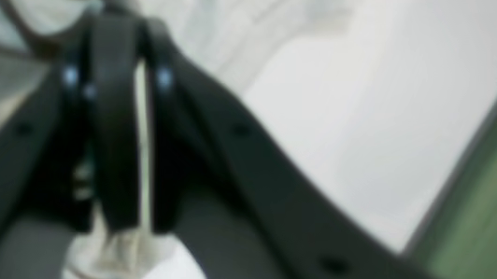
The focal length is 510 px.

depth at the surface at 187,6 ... 206 mm
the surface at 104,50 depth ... 94 mm
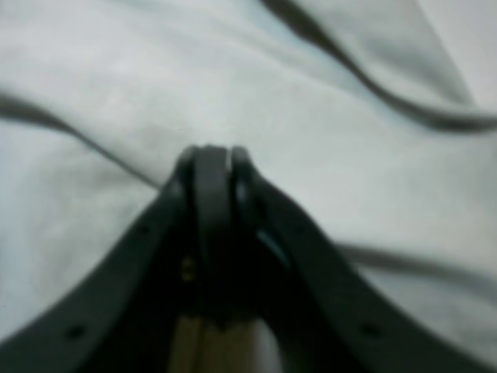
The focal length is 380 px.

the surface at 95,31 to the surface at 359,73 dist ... 97 mm
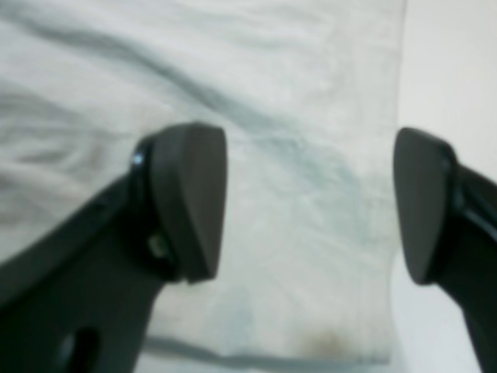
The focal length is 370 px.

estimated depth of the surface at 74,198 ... 195 mm
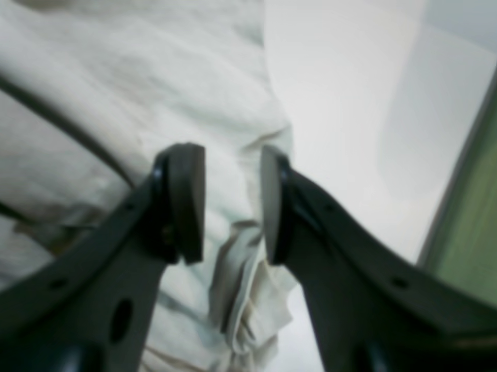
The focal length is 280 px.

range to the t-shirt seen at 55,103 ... 123 mm
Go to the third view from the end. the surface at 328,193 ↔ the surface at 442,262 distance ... 39 mm
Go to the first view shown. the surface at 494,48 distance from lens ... 324 mm
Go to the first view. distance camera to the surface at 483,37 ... 317 mm
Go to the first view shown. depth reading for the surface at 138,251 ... 219 mm
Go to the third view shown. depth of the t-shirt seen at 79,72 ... 211 mm
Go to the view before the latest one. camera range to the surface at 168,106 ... 205 mm
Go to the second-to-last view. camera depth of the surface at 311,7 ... 222 mm
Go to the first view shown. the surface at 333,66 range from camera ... 262 mm
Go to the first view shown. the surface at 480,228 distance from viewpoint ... 349 mm
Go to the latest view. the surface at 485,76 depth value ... 298 mm
